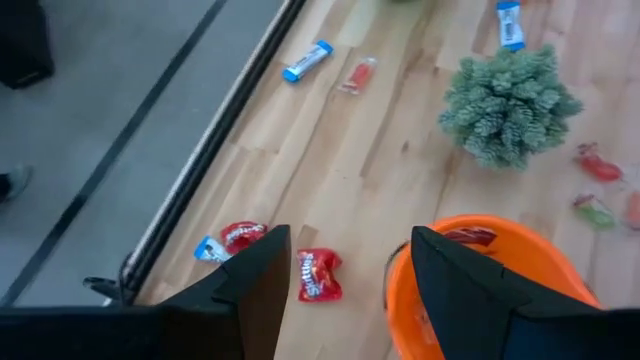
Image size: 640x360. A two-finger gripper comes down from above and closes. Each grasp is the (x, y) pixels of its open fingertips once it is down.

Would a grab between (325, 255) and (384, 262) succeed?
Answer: No

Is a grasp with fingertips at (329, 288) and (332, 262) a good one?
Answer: No

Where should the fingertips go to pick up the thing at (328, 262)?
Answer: [[293, 275], [346, 273]]

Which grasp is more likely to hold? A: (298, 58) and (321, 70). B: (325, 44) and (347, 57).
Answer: A

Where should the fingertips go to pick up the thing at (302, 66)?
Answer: [[297, 57], [317, 75]]

